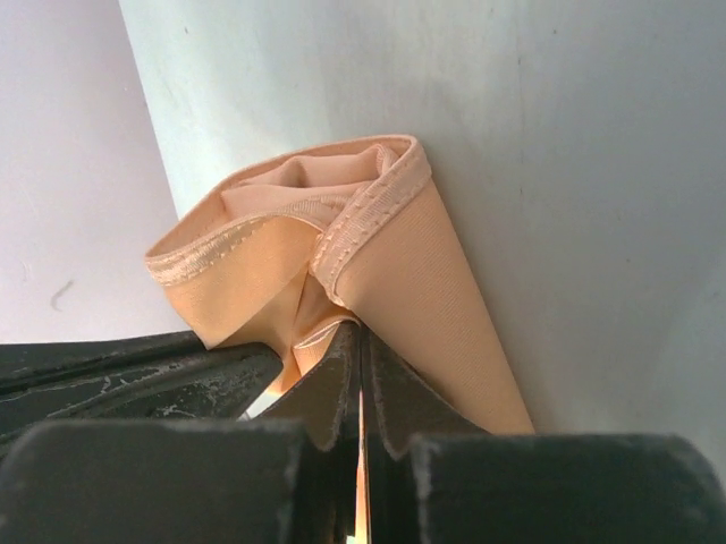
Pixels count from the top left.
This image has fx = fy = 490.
- Work out how far the point at (174, 282) is from the camera's viewpoint.
[a] 1.3 inches
[b] 4.5 inches
[c] 2.5 inches
[d] 0.7 inches
- [b]
- Can you tell how far the point at (568, 394) is from the camera?
[a] 3.9 inches
[b] 5.8 inches
- [a]
- What is the distance between the camera and the point at (237, 115)?
[a] 8.2 inches
[b] 1.8 inches
[c] 0.9 inches
[d] 3.9 inches
- [a]
- How far is the point at (43, 346) located from the point at (568, 394)?
[a] 4.9 inches
[b] 2.4 inches
- [a]
- Please estimate how far the point at (596, 364) lies from the point at (500, 150).
[a] 1.0 inches
[b] 1.7 inches
[c] 3.0 inches
- [b]
- Say how far the point at (478, 343) is from the point at (174, 282).
[a] 5.6 inches
[b] 2.8 inches
[c] 1.4 inches
- [b]
